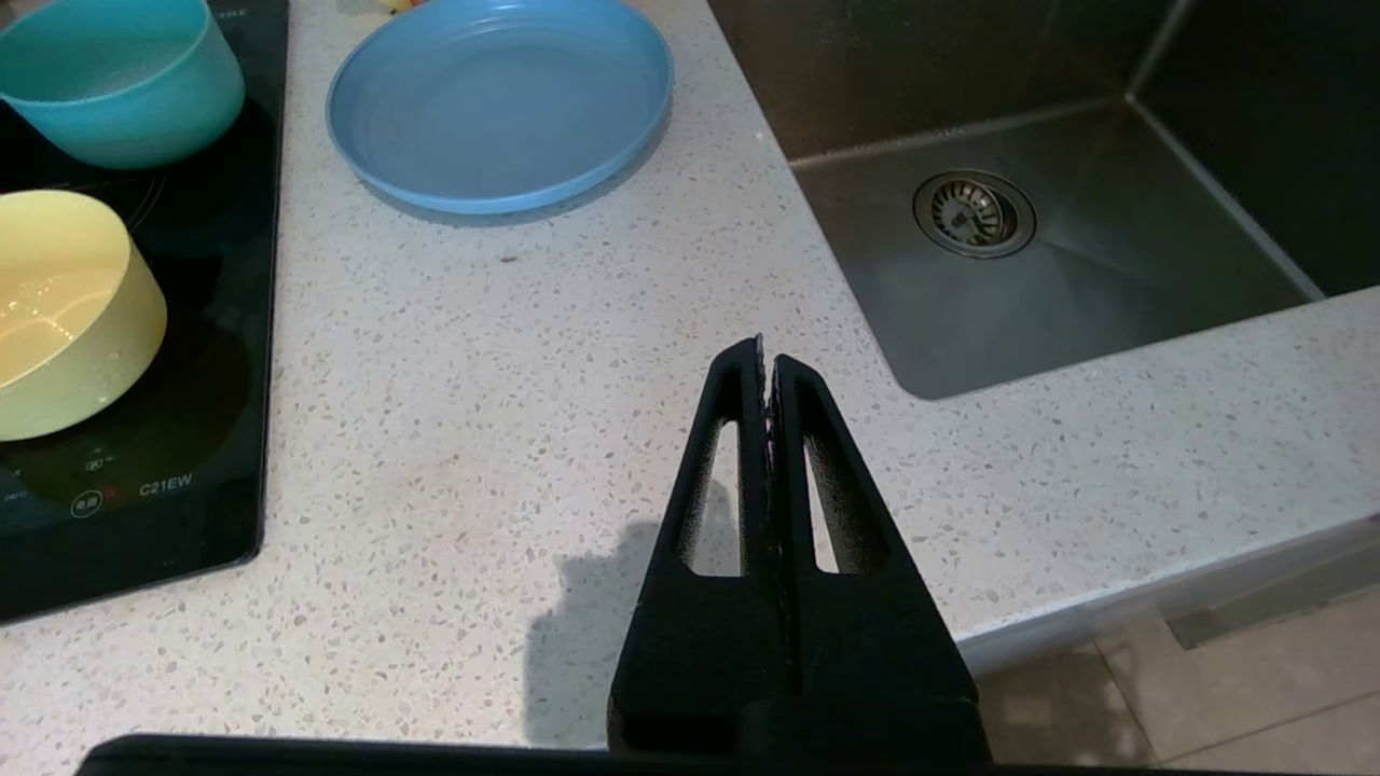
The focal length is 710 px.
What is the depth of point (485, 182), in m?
0.396
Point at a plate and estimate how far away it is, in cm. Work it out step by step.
Position in the image: (499, 102)
Opposite edges: (327, 113), (671, 113)
Apparent span = 671 − 327 = 344 px
Real span ≈ 19.3 cm
Distance = focal length × real span ÷ apparent span = 710 × 19.3 ÷ 344 = 39.8 cm
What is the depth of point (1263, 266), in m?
0.653
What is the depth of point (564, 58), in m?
0.455
